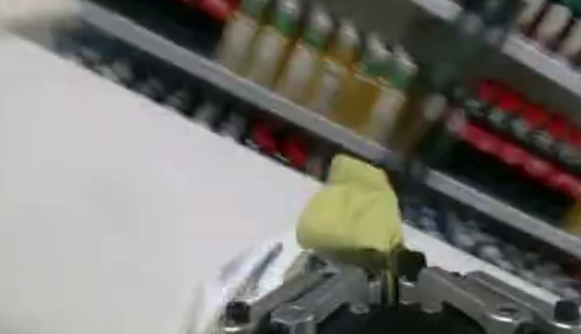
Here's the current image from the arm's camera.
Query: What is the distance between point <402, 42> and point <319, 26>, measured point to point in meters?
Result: 0.353 metres
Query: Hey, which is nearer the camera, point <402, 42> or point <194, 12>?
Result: point <194, 12>
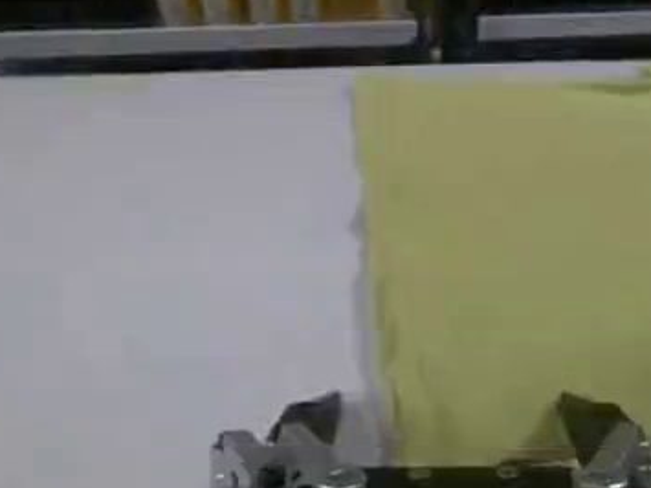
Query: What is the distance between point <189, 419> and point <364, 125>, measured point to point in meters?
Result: 0.292 metres
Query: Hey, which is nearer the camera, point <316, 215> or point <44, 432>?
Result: point <44, 432>
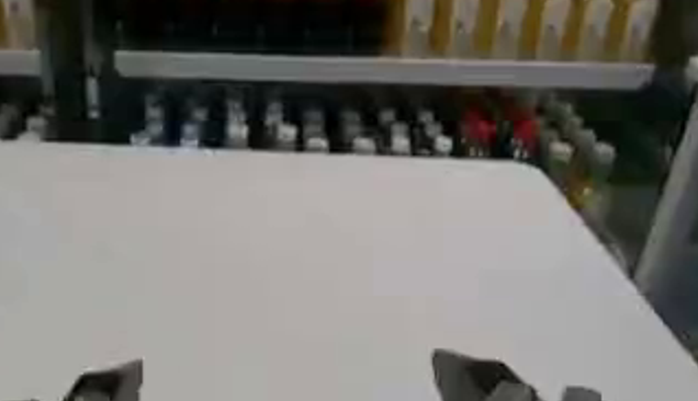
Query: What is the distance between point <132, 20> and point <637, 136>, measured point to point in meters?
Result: 0.876 metres
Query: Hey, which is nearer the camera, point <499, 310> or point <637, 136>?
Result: point <499, 310>
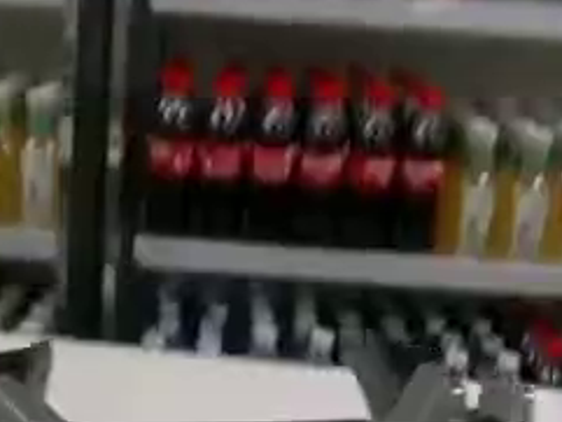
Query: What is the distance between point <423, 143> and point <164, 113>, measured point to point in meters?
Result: 0.359 metres
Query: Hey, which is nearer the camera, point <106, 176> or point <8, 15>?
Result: point <106, 176>
